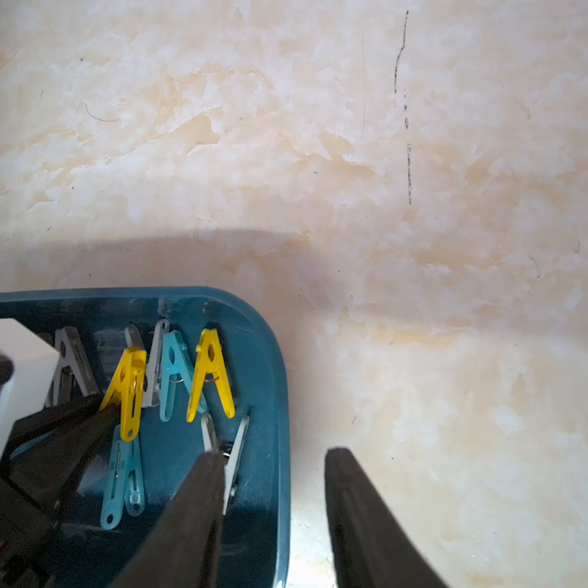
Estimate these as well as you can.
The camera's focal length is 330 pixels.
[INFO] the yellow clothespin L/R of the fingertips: left
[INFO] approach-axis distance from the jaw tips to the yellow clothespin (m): 0.11
